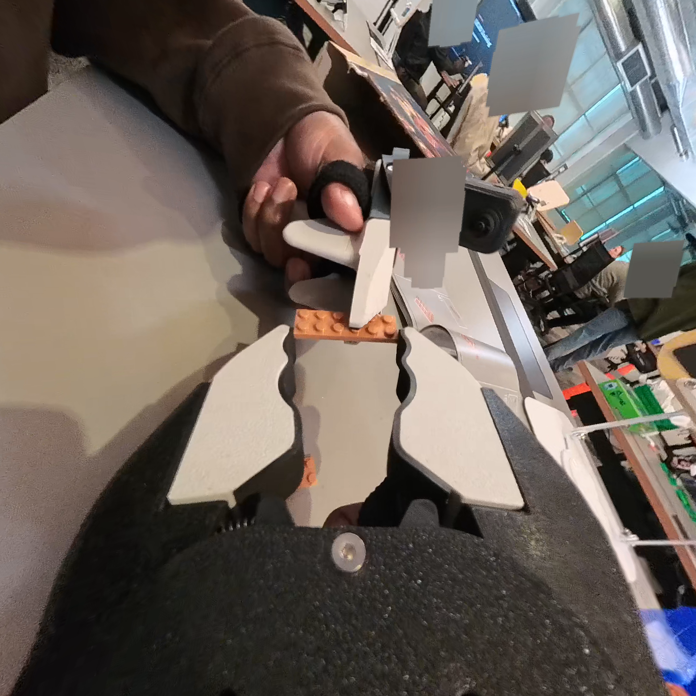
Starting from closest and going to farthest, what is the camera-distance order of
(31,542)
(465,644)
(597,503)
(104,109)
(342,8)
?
(465,644) → (31,542) → (104,109) → (597,503) → (342,8)

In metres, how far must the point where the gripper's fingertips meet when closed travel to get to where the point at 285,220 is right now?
0.09

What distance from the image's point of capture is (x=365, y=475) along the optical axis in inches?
7.99

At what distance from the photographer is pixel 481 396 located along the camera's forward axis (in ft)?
0.30

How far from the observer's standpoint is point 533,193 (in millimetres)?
2543

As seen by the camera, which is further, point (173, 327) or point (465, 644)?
point (173, 327)

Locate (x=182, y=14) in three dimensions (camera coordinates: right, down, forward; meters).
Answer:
(-0.108, -0.217, 0.190)

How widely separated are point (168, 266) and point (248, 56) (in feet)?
0.49

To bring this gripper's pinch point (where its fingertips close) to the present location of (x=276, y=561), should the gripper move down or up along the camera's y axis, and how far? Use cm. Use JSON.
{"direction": "down", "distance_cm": 4.4}

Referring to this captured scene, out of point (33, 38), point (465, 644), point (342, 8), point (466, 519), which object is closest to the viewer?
point (465, 644)

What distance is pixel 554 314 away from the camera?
418.2 cm

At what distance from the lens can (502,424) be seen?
8.0 cm

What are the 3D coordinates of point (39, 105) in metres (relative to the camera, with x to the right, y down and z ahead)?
(-0.188, -0.148, 0.178)

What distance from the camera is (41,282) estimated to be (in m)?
0.14

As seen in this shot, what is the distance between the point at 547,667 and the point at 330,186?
0.17m

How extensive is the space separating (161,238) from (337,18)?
1.86 metres

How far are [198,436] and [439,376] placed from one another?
0.242 ft

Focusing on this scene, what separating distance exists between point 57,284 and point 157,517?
0.491 feet

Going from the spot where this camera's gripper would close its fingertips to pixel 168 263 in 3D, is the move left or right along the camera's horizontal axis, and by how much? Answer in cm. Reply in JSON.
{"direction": "left", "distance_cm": 11.3}

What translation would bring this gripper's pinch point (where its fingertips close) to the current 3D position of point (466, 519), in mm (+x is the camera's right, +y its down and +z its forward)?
(26, 45, -83)

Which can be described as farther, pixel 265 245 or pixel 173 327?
pixel 265 245

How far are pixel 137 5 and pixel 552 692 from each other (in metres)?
0.34

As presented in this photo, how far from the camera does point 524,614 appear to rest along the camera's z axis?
4.4cm

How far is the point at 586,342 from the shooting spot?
288.4cm

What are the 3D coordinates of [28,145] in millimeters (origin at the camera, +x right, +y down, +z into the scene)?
(-179, -114, 164)

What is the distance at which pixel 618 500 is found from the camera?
1.30 meters

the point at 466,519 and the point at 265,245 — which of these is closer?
the point at 466,519
